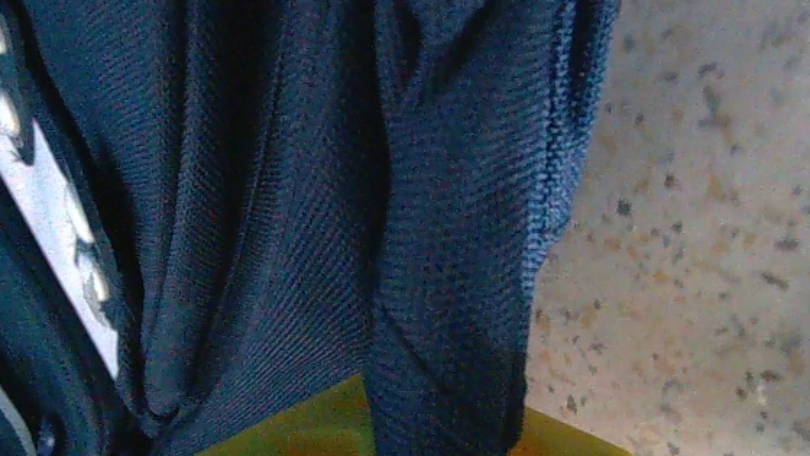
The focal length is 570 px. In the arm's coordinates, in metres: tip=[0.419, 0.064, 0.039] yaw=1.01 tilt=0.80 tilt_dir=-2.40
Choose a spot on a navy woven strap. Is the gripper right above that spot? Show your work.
Navy woven strap: at (473, 203)
Spot straight below the gripper: (515, 336)
Offset right in the image ≈ 0.017 m, after correcting for the viewing angle (in raw pixels, the point is left of the landing spot)
Offset up in the image ≈ 0.039 m
Image right, in the arm's axes = (cos(yaw), sin(yaw)) = (cos(1.01), sin(1.01)) = (0.532, 0.847)
Image up, in the arm's axes = (-sin(yaw), cos(yaw)) = (-0.847, 0.532)
Move = offset right × image right + offset up × image up = 0.017 × (0.532, 0.847) + 0.039 × (-0.847, 0.532) = (-0.024, 0.035) m
Goal = tip + move = (0.419, 0.064) + (-0.024, 0.035) = (0.395, 0.099) m
Length of the move = √((-0.024)² + 0.035²) = 0.042 m
Lined up (within 0.02 m)? 0.042 ≥ 0.02, so no
